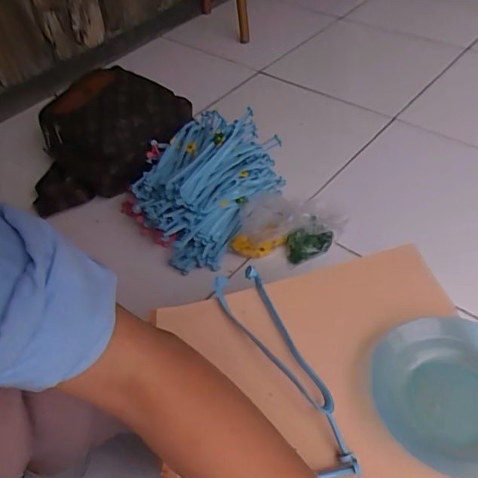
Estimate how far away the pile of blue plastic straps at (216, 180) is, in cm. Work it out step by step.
Edge pixels: (276, 137), (170, 265)
Actual size ≈ 30.6 cm
Apparent size = √((276 - 170)² + (265 - 137)²) = 166 px
Focal length ≈ 460 px
Distance = focal length × actual size / apparent size = 460 × 30.6 / 166 = 84.8 cm
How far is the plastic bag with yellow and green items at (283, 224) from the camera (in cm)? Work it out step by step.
Edge pixels: (242, 207), (341, 232)
Actual size ≈ 18.0 cm
Apparent size = √((341 - 242)² + (232 - 207)²) = 102 px
Distance = focal length × actual size / apparent size = 460 × 18.0 / 102 = 81.2 cm
